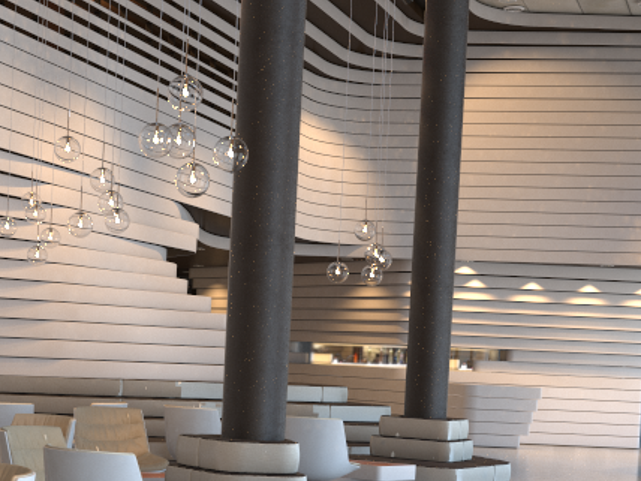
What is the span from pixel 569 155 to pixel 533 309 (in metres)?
2.37

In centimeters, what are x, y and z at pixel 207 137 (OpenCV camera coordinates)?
(-133, -120, 1573)

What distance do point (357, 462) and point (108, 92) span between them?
189 inches

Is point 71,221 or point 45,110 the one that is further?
point 45,110

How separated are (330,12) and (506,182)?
396 cm

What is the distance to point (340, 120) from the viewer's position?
19861mm

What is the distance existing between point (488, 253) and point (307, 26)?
4.39m

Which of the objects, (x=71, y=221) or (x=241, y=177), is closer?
(x=241, y=177)

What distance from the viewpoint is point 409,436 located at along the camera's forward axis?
11.6m

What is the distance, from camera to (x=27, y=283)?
1214 cm

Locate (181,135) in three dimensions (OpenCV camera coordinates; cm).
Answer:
(-66, -50, 637)

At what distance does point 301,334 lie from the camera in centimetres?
2196

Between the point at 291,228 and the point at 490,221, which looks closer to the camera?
the point at 291,228

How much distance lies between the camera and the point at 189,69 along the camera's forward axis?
49.9 feet

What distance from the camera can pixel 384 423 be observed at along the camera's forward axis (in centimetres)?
1171

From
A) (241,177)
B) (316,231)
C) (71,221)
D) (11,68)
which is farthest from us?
(316,231)

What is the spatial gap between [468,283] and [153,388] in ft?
27.8

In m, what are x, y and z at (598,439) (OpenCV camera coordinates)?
(4.28, 3.10, 20.89)

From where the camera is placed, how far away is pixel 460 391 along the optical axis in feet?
64.5

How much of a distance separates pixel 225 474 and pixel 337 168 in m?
12.8

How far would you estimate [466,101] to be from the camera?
785 inches

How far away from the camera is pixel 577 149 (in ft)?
64.8

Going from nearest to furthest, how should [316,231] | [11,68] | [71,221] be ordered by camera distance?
[71,221], [11,68], [316,231]
